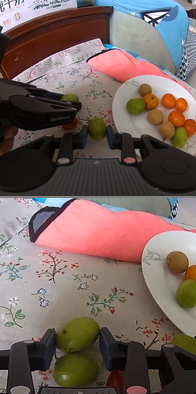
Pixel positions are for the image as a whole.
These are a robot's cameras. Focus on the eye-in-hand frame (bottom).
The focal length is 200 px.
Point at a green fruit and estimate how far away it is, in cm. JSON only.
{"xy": [77, 337], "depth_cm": 13.9}
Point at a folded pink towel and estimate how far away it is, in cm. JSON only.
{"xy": [97, 234], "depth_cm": 25.6}
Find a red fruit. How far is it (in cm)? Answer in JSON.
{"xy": [116, 378], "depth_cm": 13.9}
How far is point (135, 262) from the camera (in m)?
0.252
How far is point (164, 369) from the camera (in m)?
0.081
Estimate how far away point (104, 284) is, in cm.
22.4
